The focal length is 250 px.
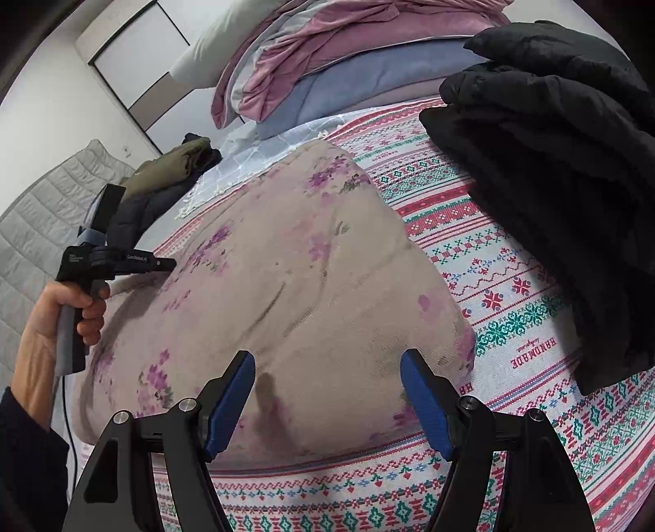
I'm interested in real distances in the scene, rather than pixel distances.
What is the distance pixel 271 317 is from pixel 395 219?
91 millimetres

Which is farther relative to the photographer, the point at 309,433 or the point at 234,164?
the point at 234,164

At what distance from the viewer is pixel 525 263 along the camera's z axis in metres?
0.148

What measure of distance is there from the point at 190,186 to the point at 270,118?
40.0cm

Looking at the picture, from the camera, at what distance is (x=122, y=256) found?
0.193m

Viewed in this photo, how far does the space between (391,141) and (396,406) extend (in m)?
0.362

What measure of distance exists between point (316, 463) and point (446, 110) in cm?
38.4

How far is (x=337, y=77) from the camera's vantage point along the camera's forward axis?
1.311ft

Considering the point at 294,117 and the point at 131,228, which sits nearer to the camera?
the point at 294,117

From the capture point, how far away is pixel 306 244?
5.85 inches

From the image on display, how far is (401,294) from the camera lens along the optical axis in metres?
0.114

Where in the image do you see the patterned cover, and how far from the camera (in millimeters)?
(512, 295), 141 millimeters

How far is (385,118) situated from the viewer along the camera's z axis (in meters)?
0.382

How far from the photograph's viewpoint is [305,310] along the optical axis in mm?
126

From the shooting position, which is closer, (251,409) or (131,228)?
(251,409)

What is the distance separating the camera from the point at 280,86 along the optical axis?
1.317ft

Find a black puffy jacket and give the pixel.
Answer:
(565,197)

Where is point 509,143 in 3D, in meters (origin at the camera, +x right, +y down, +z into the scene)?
(0.132, -0.105, 0.126)

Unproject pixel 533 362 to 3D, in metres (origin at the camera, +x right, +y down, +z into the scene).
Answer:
(0.126, 0.047, 0.112)
